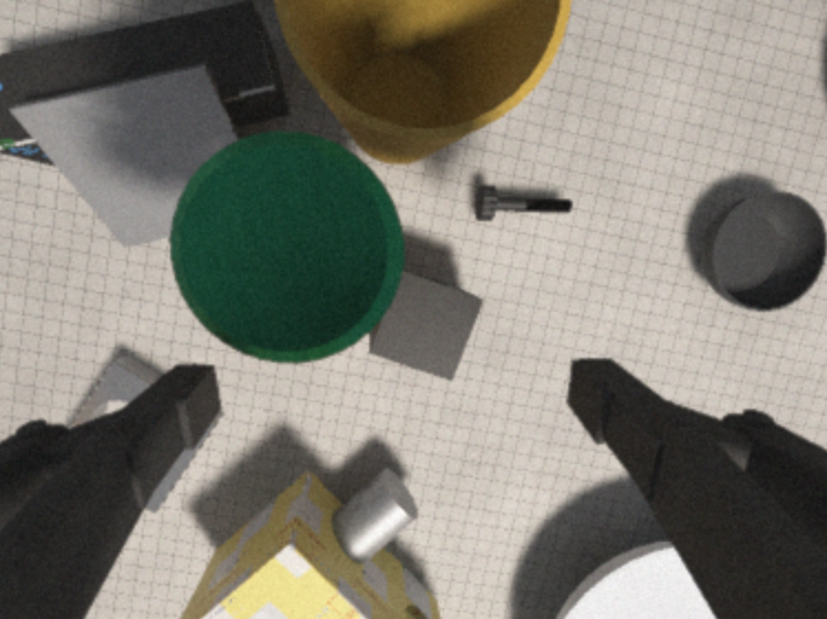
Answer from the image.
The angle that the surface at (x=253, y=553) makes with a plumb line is 0°.
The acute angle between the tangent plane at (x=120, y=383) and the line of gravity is 89°.
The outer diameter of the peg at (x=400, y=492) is 29 mm.
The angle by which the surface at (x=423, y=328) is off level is 0°.
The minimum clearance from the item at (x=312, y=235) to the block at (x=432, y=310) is 7 mm.
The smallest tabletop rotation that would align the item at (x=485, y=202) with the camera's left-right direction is 2°.
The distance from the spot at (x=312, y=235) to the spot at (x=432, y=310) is 107 mm.
